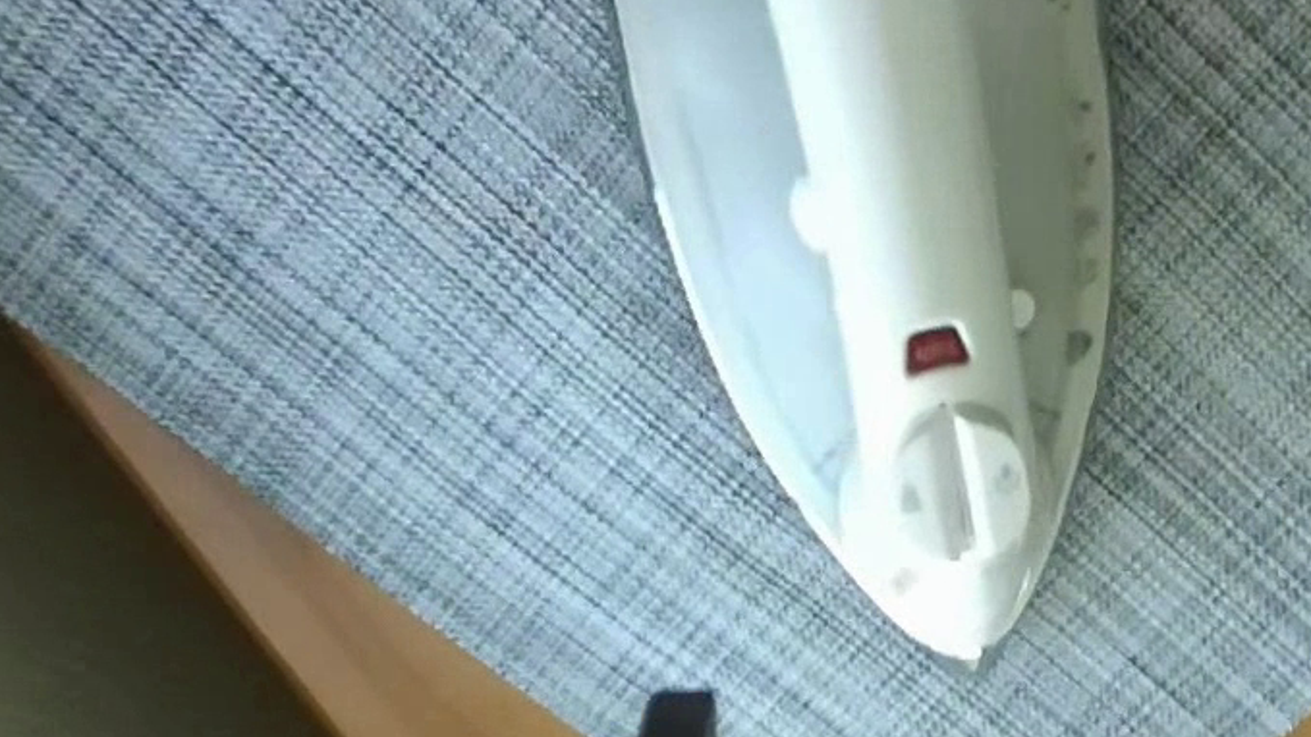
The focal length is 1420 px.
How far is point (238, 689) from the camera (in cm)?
42.3
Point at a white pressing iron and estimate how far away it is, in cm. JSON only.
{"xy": [856, 14], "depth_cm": 23.4}
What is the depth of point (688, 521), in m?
0.402
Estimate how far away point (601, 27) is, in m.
0.352
